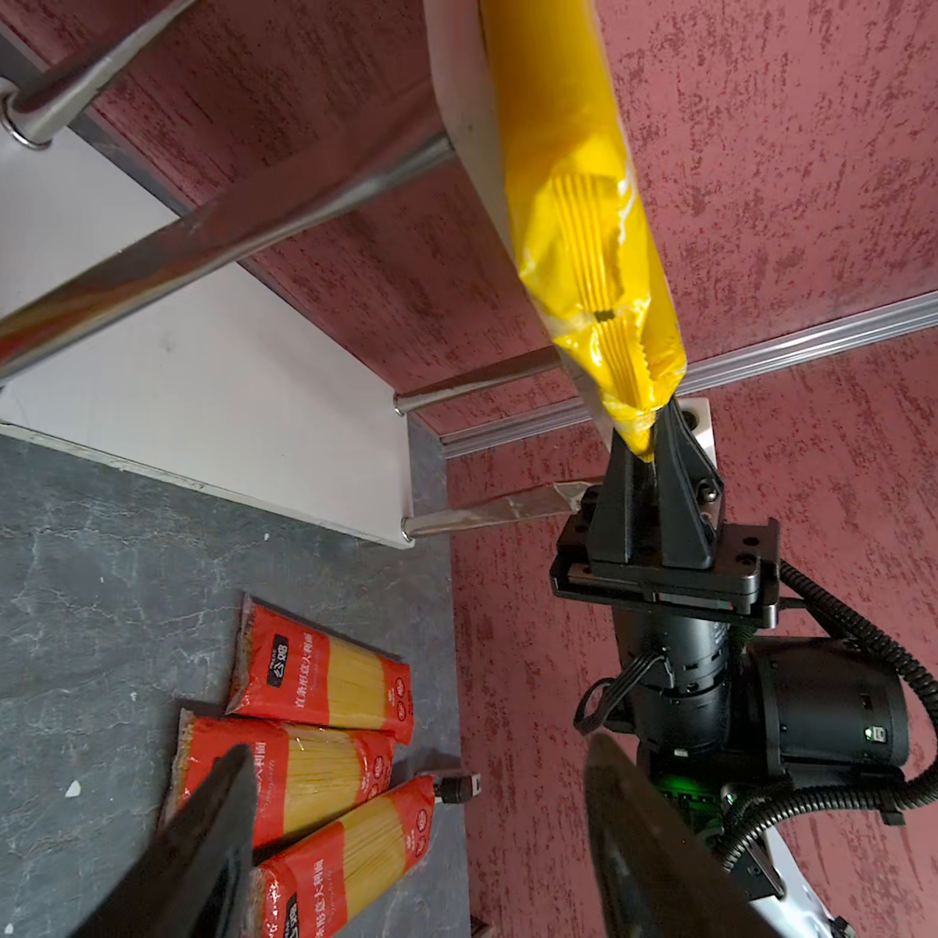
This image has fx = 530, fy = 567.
Q: If I jog the gripper right, will it be heading away from the orange bag seen at (304, 675)? Return a boolean.
A: true
Q: Is the yellow pack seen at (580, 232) supposed to come closer to the camera or go farther from the camera to get to the orange bag seen at (304, 675)?
A: farther
Q: Keeping the yellow pack where it is, which way must the orange bag seen at (304, 675) be moved to reach it, right or left?
A: right
